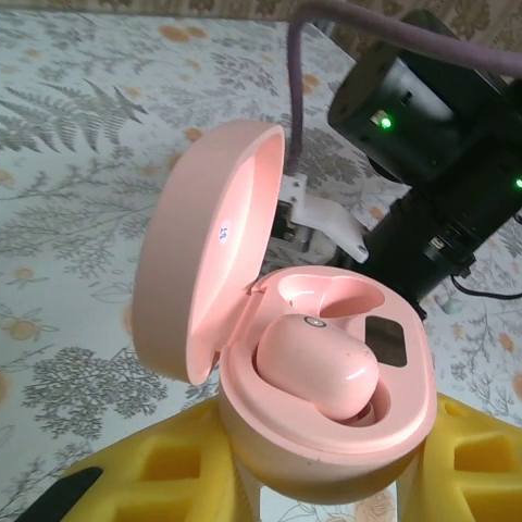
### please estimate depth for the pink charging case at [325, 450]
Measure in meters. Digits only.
0.061

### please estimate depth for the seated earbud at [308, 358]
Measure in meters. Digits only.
0.067

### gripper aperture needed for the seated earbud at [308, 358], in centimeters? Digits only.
1.3

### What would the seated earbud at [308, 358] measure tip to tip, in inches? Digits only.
0.8

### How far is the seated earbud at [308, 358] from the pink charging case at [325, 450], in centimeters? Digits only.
1.4

